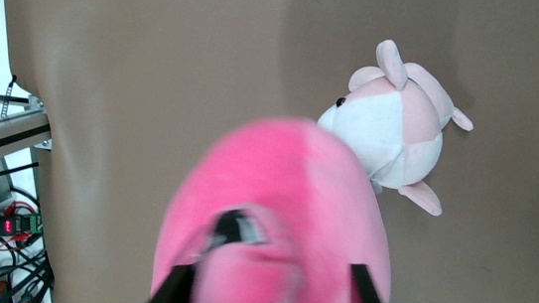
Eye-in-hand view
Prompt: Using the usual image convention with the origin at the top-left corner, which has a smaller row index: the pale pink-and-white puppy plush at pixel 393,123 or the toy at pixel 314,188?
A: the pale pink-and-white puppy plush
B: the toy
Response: A

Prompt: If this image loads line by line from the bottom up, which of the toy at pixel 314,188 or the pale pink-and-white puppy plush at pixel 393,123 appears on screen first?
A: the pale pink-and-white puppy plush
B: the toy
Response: B

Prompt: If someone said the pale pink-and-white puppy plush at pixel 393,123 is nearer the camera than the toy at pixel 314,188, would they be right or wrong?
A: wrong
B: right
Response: A

